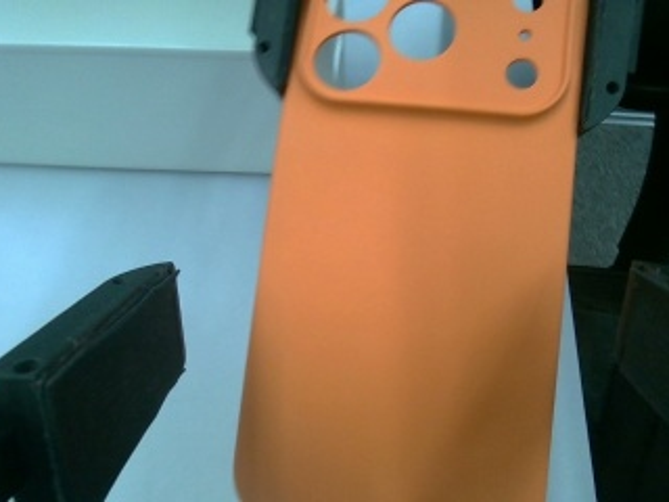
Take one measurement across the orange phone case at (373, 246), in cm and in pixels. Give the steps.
Actual span ≈ 6.8 cm
Endpoints: (266, 237), (566, 263)
Span in the image = √((566 − 266)² + (263 − 237)²) = 301 px
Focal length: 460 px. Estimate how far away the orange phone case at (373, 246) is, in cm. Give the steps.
Depth = focal length × actual span ÷ span in the image = 460 × 6.8 ÷ 301 = 10.4 cm
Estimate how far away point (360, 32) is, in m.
0.109
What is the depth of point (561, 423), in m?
0.201
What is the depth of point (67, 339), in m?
0.062
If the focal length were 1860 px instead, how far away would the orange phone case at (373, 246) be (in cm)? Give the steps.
Depth = focal length × actual span ÷ span in the image = 1860 × 6.8 ÷ 301 = 42.0 cm
